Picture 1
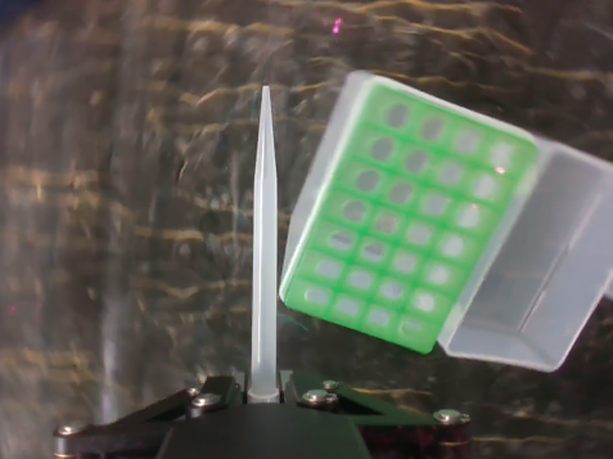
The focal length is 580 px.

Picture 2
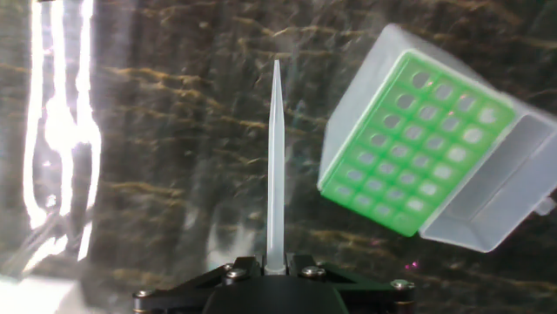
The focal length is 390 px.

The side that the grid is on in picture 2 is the right.
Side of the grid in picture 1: right.
